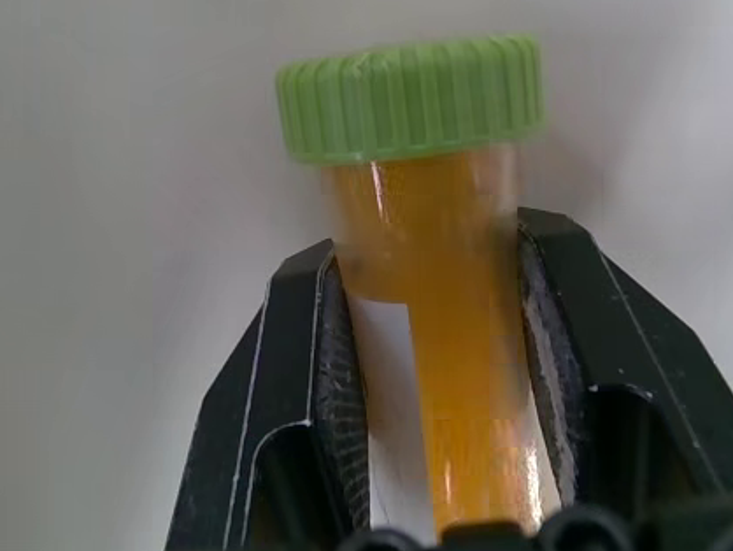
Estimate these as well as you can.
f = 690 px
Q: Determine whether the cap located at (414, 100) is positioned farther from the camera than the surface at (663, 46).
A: nope
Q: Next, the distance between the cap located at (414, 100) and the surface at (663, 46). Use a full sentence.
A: A straight line from the cap located at (414, 100) to the surface at (663, 46) would be 0.05 metres long.
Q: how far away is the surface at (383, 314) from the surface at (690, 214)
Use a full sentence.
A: The direct distance between the surface at (690, 214) and the surface at (383, 314) works out to 0.05 metres.
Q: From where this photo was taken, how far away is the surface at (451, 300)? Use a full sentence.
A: Along the camera's viewing axis, the surface at (451, 300) is 0.08 metres out.
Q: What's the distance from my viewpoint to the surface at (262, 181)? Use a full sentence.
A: The camera is separated from the surface at (262, 181) by 0.10 metres.
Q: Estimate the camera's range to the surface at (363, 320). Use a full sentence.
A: The z-distance from the camera to the surface at (363, 320) is 0.09 metres.
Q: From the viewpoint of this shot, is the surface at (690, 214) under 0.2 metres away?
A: yep
